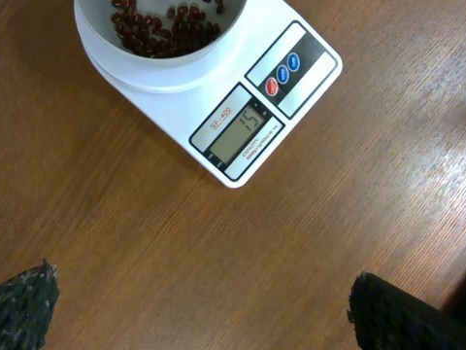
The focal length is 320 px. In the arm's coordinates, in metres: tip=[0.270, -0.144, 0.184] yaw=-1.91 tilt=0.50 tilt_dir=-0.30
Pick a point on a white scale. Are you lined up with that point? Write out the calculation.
White scale: pixel (226, 101)
Where the gripper would land: (211, 222)
Gap right in the picture ≈ 0.012 m
Gap up in the picture ≈ 0.105 m
Picture right, in the arm's axes = (cos(yaw), sin(yaw)) = (cos(-1.91), sin(-1.91)) = (-0.333, -0.943)
Picture up, in the arm's axes = (-sin(yaw), cos(yaw)) = (0.943, -0.333)
Move = gap right × picture right + gap up × picture up = 0.012 × (-0.333, -0.943) + 0.105 × (0.943, -0.333) = (0.095, -0.046) m
Target = tip + move = (0.270, -0.144) + (0.095, -0.046) = (0.365, -0.190) m
Length of the move = √(0.095² + (-0.046)²) = 0.106 m
Lined up (within 0.02 m)? 0.106 ≥ 0.02, so no
